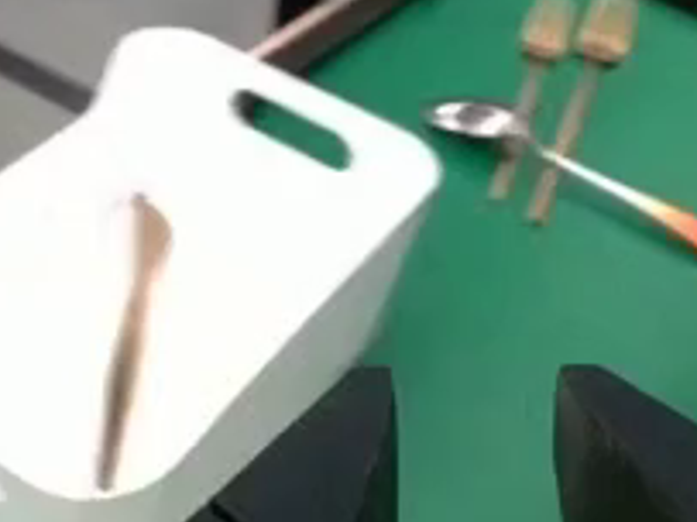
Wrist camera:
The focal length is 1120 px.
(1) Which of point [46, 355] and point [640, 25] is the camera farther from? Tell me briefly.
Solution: Looks like point [640, 25].
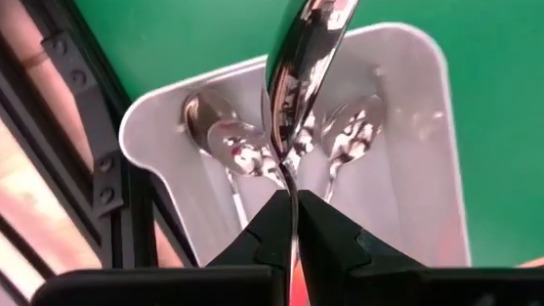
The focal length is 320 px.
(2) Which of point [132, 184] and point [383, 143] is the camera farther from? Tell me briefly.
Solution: Looks like point [383, 143].
